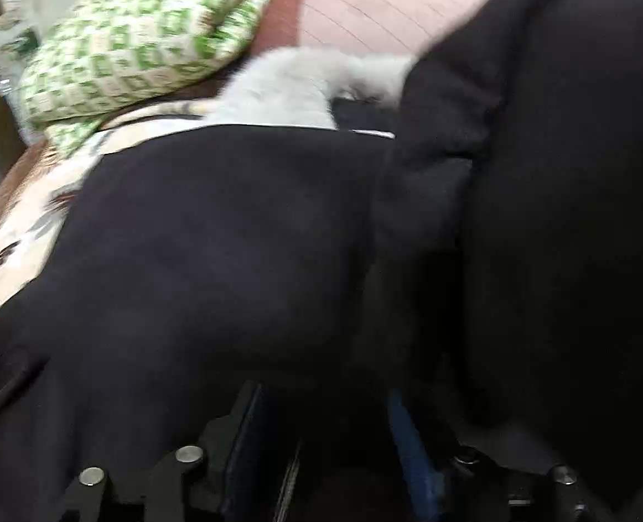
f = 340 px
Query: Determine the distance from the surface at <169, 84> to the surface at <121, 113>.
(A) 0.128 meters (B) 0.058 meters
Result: A
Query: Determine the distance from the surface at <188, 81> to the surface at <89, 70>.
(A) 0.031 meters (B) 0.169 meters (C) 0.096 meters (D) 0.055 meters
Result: B
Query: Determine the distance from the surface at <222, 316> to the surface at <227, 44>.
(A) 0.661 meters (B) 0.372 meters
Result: B
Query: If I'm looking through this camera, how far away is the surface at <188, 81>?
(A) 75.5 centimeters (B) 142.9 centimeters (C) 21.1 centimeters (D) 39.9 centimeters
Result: D
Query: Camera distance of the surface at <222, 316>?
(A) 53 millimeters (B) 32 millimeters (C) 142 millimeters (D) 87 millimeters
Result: C
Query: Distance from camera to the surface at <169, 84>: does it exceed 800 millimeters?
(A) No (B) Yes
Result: A
